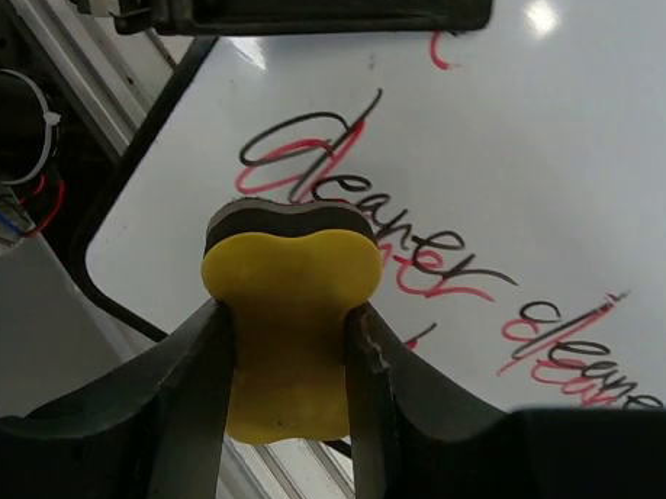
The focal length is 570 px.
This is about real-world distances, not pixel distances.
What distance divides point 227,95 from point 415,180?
64 mm

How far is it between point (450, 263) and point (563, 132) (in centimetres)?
5.3

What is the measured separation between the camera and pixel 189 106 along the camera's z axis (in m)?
0.18

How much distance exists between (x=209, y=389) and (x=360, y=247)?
0.142 feet

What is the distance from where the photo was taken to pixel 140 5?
0.439 ft

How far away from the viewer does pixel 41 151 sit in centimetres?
31.3

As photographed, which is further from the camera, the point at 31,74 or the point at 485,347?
the point at 31,74

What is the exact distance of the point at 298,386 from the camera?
14.4 cm

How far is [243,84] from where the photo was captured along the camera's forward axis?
0.17 m

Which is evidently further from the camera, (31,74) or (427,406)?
(31,74)

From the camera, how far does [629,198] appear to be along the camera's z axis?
173mm

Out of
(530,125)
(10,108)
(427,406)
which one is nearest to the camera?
(427,406)

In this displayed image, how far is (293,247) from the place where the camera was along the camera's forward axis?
0.12 meters

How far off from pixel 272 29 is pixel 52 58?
0.826 ft

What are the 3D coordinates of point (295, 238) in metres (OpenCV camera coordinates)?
(-0.008, -0.002, 0.121)

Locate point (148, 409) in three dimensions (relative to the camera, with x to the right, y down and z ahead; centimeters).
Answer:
(-2.5, 2.2, 7.7)

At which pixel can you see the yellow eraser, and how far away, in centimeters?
(286, 270), 12.5 centimeters

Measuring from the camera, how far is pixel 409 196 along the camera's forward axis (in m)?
0.18
